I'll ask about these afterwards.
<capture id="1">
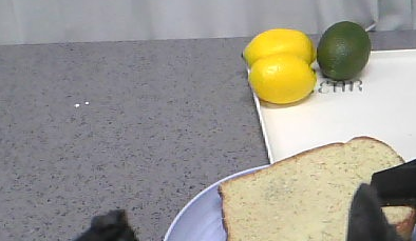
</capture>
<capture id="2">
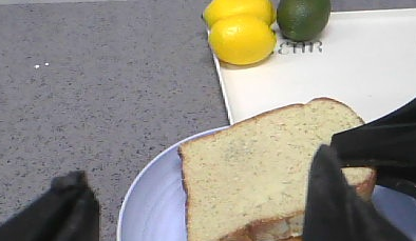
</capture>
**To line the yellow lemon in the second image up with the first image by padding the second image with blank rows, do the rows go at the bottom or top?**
top

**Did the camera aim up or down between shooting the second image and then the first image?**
up

